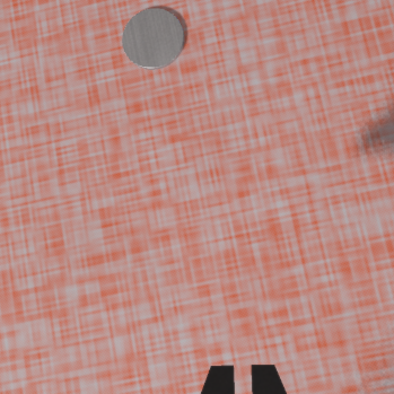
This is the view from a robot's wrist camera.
From the camera's point of view, is the coin near x=152, y=38 more than 13 cm away? (Y/N)
=> Y
Find the depth of the point at x=282, y=231. (Unit: centimetres) Roughly is fine.
=> 16
What is the distance between the camera and the point at x=235, y=219? (Unit: centimetres) Roughly is fine.
=> 16
What's the depth of the point at x=51, y=303 in this frame? (Unit: centimetres) Roughly is fine.
=> 17
does the point at x=167, y=53 sit further than 30 cm away from the lens
(Y/N)
=> N
How far off is the coin near x=152, y=38 from the point at x=282, y=231? (Unit: centimetres) Roughly is fine.
=> 9
Depth of the point at x=118, y=21 from the viewer? (Unit: centimetres) Roughly is fine.
=> 18
